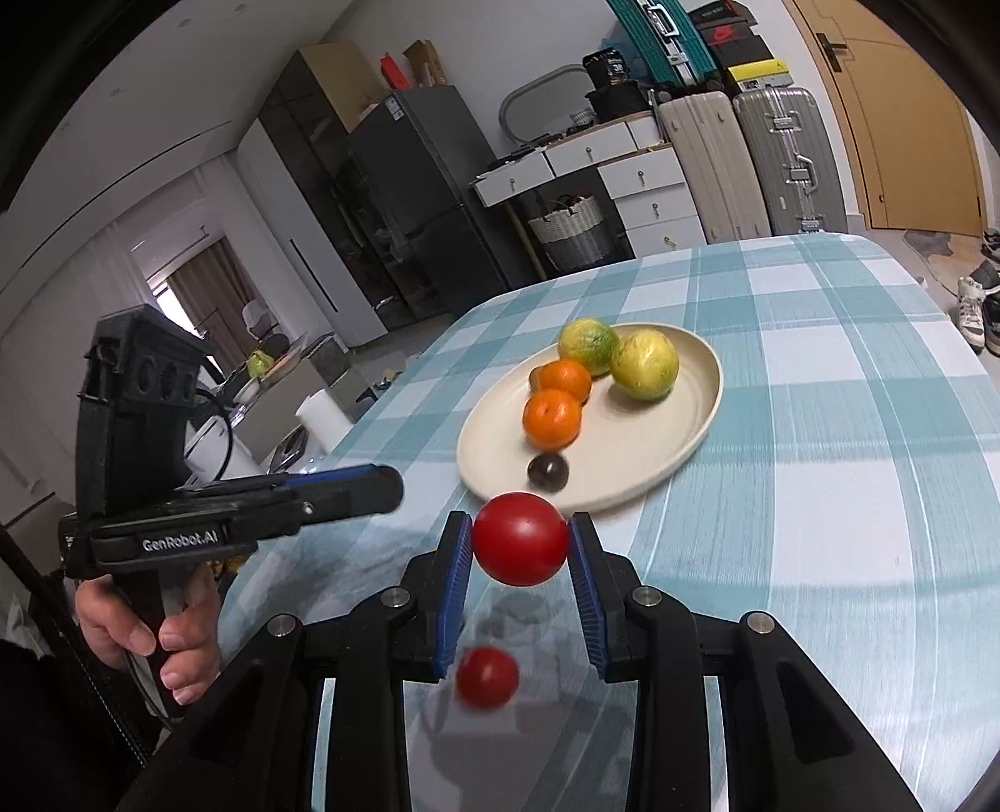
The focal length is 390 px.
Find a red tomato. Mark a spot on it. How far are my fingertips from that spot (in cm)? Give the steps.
Where the fingertips would meet: pixel (521, 539), depth ≈ 12.9 cm
Red tomato: pixel (520, 538), depth ≈ 11.1 cm
Forward = object depth − fingertip depth = 11.1 − 12.9 = -1.8 cm
Right of the fingertips ≈ 0.0 cm
Down from the fingertips ≈ -0.6 cm
Straight-line distance = √(forward² + right² + down²) = √((-1.8)² + 0.0² + (-0.6)²) = 1.9 cm
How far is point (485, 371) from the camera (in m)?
0.447
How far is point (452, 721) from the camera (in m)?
0.151
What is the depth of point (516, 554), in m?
0.110
